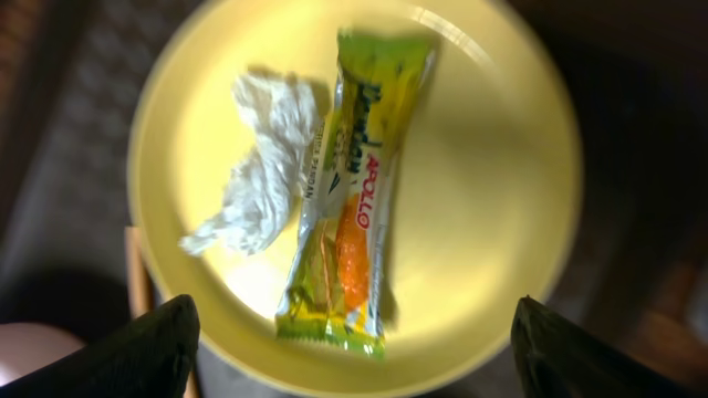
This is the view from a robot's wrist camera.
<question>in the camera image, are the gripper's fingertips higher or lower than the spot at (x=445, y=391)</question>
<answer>higher</answer>
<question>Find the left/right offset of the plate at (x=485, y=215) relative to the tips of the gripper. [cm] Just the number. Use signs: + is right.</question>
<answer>5.9</answer>
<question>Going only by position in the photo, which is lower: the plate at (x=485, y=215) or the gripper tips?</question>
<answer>the gripper tips</answer>
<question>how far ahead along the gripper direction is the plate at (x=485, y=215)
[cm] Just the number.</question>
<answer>7.1</answer>
